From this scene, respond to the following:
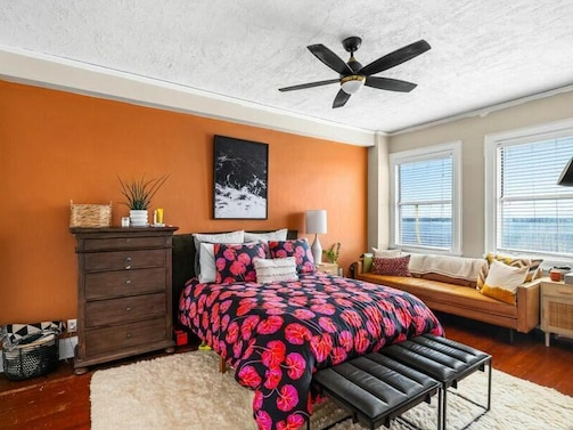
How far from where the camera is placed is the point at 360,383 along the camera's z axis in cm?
170

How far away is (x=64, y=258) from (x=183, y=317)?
4.02 ft

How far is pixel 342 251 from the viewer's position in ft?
16.7

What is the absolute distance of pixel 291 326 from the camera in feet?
6.42

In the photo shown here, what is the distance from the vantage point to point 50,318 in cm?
287

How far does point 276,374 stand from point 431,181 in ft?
13.4

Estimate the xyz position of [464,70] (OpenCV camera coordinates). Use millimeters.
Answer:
(1690, -1372, 3149)

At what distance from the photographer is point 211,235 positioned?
11.8 feet

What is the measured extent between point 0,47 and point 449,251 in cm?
541

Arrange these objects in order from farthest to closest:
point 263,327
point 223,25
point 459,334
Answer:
point 459,334 > point 223,25 > point 263,327

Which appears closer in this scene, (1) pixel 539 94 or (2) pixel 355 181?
(1) pixel 539 94

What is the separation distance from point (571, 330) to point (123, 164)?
15.2 feet

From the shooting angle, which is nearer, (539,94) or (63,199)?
(63,199)

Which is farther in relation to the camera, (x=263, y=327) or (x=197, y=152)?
(x=197, y=152)

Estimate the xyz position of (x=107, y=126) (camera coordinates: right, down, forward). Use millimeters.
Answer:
(-1768, -873, 3195)

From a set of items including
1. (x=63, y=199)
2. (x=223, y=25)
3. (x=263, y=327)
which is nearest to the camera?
(x=263, y=327)

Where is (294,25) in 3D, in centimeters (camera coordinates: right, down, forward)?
(6, -139, 243)

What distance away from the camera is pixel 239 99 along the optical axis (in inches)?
154

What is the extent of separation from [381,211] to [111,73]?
412 centimetres

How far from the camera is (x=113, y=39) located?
2593mm

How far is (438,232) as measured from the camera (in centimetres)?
485

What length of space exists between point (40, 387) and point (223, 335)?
148 cm

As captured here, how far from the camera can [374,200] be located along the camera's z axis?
17.6 feet
